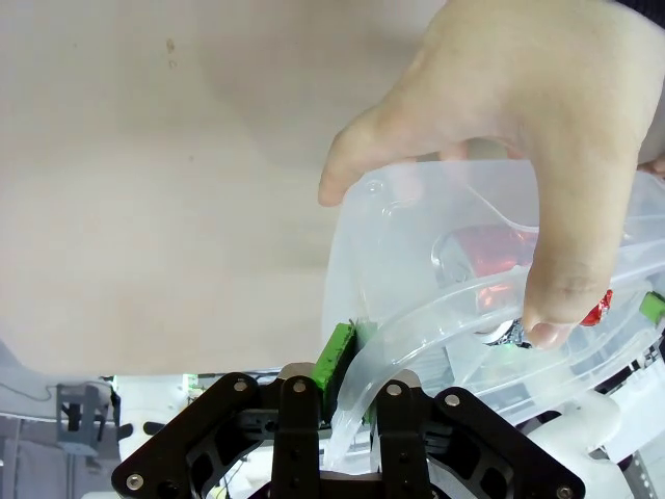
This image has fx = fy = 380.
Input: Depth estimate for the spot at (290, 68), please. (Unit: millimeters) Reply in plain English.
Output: The spot at (290, 68) sits about 238 millimetres away.
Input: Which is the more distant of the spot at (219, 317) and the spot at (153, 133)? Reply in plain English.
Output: The spot at (219, 317) sits farther back.
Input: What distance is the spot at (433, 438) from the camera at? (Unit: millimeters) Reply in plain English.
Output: 103 millimetres from the camera.
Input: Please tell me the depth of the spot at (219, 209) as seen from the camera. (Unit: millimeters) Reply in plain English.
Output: 310 millimetres or so.
